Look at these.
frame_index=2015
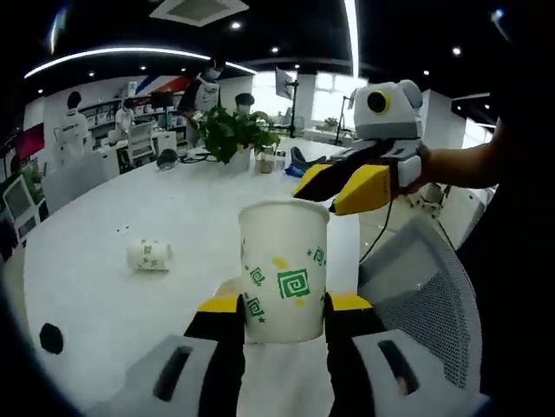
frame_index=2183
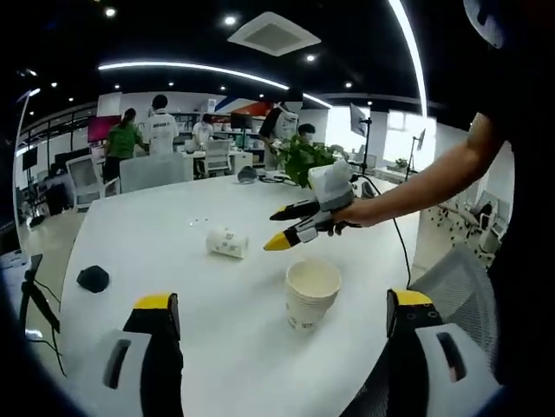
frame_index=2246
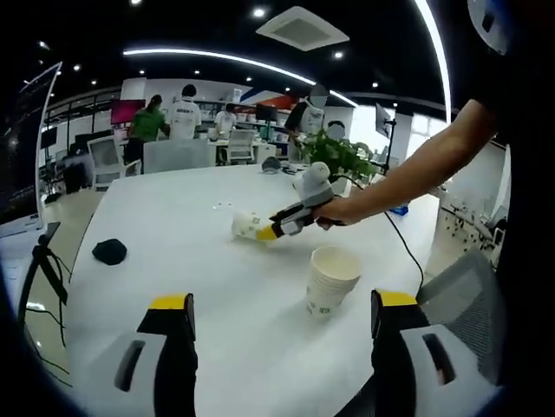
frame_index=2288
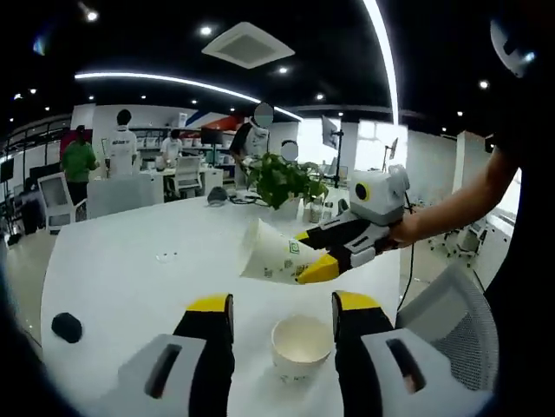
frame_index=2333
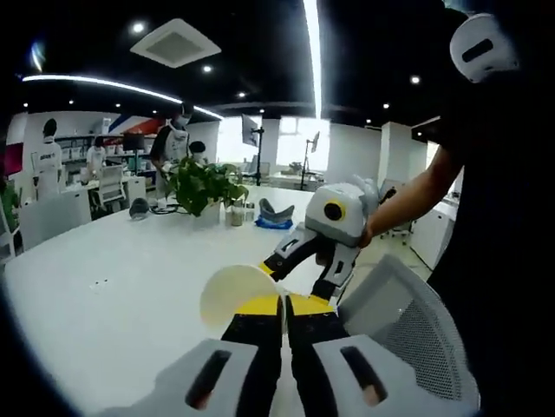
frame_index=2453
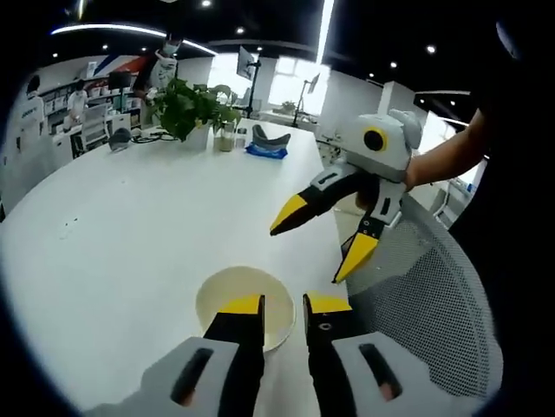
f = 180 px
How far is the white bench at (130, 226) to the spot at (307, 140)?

Around 123 cm

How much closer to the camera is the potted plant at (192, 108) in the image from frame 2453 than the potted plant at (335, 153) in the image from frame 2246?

26 cm

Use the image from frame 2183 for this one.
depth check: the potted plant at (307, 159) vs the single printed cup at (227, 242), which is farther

The potted plant

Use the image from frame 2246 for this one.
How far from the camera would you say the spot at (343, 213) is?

Around 34 cm

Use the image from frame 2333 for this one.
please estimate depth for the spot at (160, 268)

Around 43 cm

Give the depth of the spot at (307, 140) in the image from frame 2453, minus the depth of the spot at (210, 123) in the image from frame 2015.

61 cm

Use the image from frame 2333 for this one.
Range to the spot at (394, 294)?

Around 28 cm

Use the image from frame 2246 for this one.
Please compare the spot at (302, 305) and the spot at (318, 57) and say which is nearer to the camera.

The spot at (302, 305)

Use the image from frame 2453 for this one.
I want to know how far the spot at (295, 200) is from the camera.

Around 19 cm

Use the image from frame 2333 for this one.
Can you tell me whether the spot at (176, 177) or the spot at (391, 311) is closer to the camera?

The spot at (391, 311)

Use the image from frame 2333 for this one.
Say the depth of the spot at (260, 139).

Around 233 cm

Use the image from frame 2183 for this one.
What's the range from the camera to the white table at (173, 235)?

Around 47 cm

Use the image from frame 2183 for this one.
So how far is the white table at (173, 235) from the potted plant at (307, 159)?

Around 63 cm

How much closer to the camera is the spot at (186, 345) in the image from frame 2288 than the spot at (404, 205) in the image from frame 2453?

24 cm

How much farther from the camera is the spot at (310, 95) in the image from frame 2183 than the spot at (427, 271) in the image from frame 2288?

332 cm

